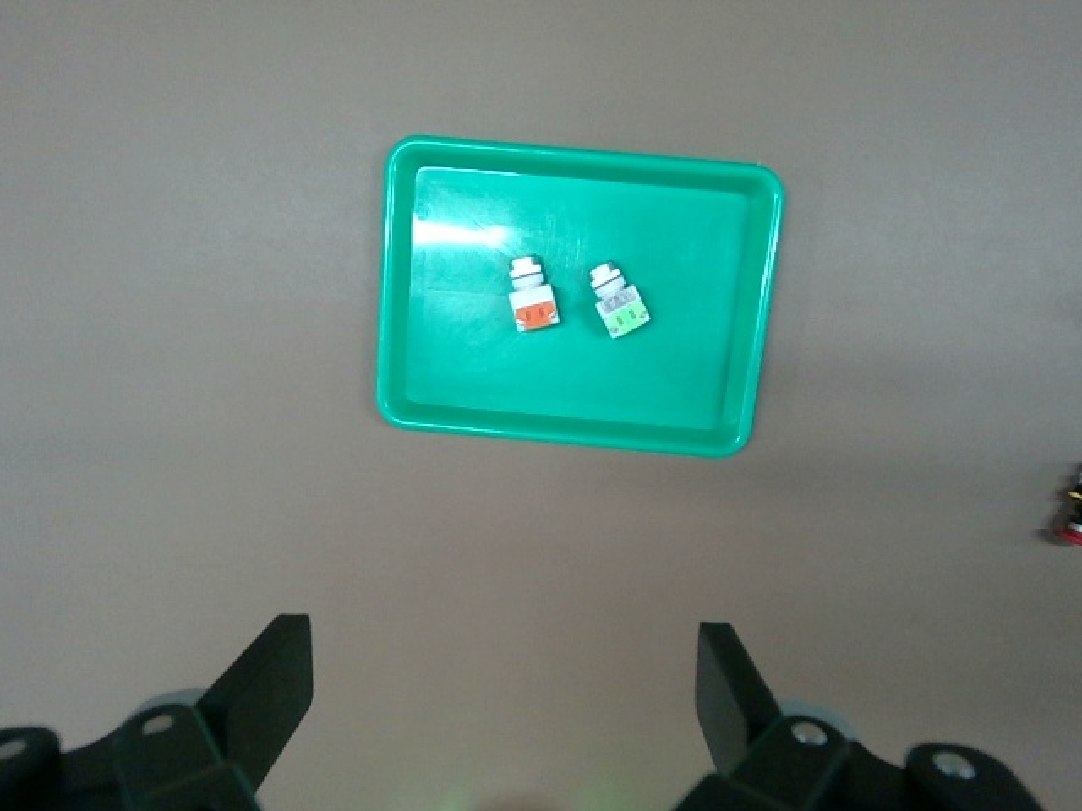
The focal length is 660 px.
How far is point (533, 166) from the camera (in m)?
0.560
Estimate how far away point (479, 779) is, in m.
0.689
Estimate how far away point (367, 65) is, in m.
0.557
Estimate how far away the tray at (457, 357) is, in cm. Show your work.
Real size ≈ 33.8 cm
Edges: (381, 279), (769, 314)
Apparent size = sqrt((769 - 381)^2 + (314 - 279)^2) = 390 px
Distance from the camera = focal length * real size / apparent size = 660 * 33.8 / 390 = 57.2 cm
